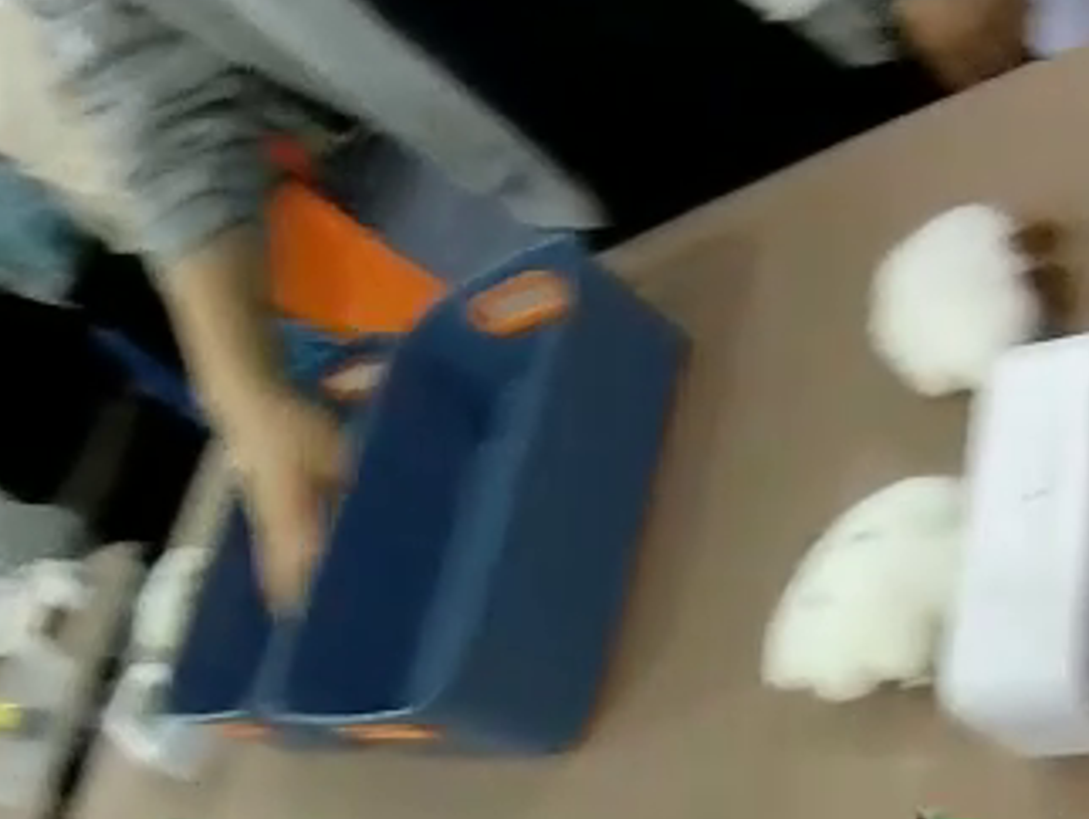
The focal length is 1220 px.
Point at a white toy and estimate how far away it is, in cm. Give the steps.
Location: (864, 610)
Edge pixels: (838, 699), (891, 486)
Span in the image = √((891 - 838)² + (699 - 486)²) = 219 px
Physical span ≈ 8.5 cm
Depth = focal length × physical span / span in the image = 1220 × 8.5 / 219 = 47.4 cm
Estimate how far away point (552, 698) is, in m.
0.59
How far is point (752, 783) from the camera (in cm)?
51.0
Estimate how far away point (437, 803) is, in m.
0.69
